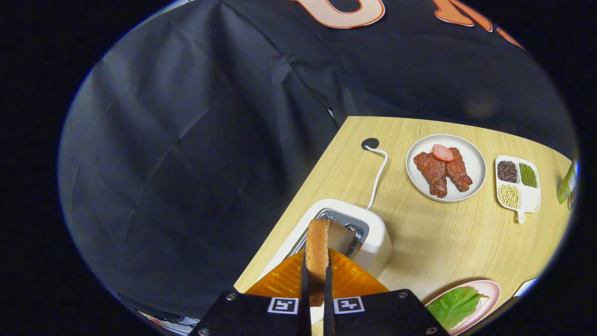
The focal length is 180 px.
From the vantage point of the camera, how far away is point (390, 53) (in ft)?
1.441

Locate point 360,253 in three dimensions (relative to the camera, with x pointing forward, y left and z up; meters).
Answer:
(0.173, -0.068, -0.111)

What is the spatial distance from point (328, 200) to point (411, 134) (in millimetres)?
399

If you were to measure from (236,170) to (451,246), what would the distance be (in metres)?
0.823

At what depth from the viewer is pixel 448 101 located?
0.418 metres

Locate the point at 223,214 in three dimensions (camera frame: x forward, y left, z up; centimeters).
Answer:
(76.2, 35.4, -24.1)

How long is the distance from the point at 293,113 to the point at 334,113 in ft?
0.776

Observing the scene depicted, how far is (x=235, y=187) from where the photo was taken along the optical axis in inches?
31.16

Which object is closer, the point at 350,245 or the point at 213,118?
the point at 350,245

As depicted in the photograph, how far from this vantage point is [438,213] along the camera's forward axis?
0.278 metres

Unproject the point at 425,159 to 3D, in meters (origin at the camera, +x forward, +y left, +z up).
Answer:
(0.351, -0.301, 0.028)

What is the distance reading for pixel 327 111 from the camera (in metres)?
0.945

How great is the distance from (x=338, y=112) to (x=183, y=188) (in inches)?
34.47

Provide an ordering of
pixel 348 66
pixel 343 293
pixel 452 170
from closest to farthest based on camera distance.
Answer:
pixel 343 293 → pixel 452 170 → pixel 348 66

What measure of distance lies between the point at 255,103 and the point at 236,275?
1.037 meters

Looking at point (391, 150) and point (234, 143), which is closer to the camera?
point (391, 150)

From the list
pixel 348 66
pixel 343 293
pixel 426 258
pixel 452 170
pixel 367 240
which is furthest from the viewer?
pixel 348 66

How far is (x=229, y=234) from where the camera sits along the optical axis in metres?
0.780

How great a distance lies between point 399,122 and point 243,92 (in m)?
0.679

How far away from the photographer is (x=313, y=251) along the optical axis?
121mm

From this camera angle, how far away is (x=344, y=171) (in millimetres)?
504

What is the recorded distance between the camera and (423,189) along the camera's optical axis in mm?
325

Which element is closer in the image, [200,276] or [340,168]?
[340,168]
